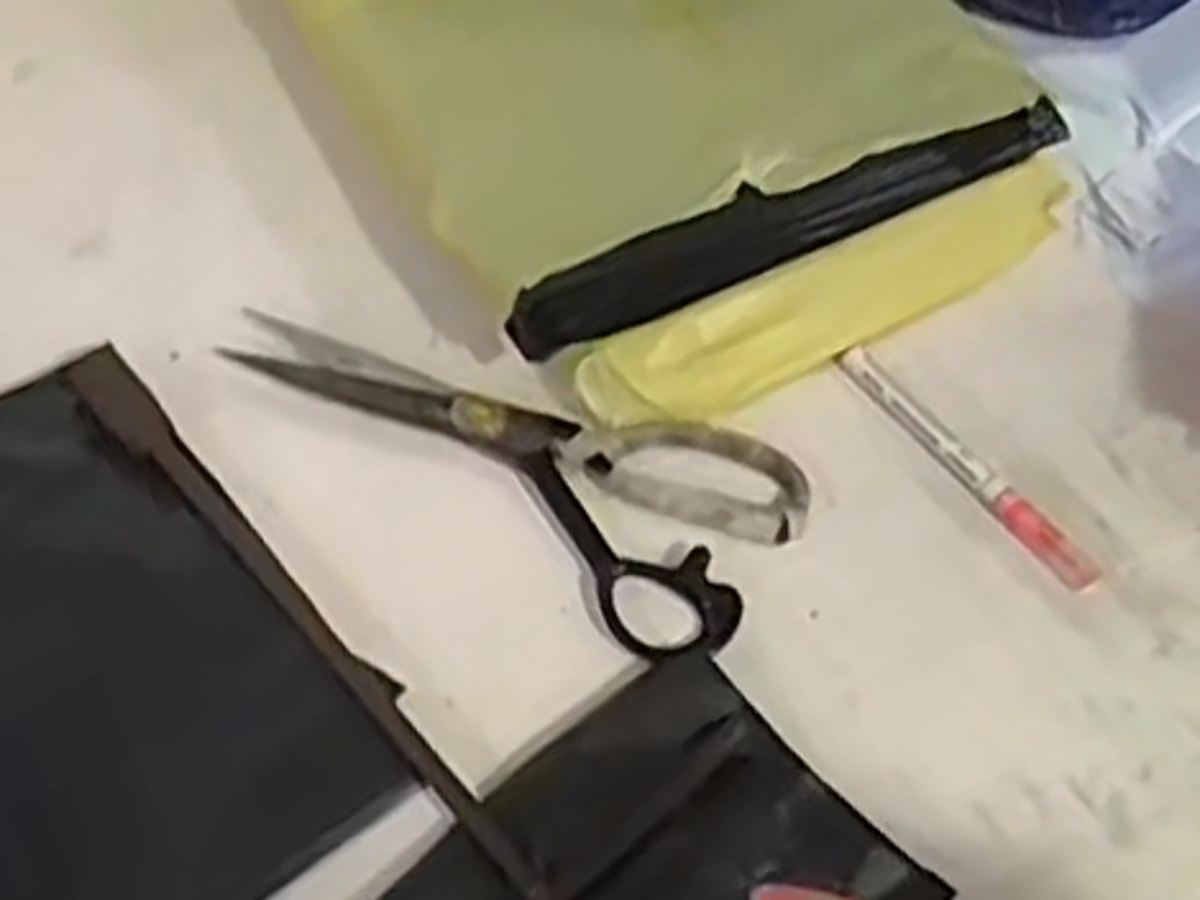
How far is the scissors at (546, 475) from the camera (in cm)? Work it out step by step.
Edges: (245, 309), (738, 621)
True span parallel to the image plane ≈ 24.0 cm
Span in the image = √((738 - 245)² + (621 - 309)²) = 583 px
Focal length ≈ 1470 px
Depth = focal length × true span / span in the image = 1470 × 24.0 / 583 = 60.5 cm
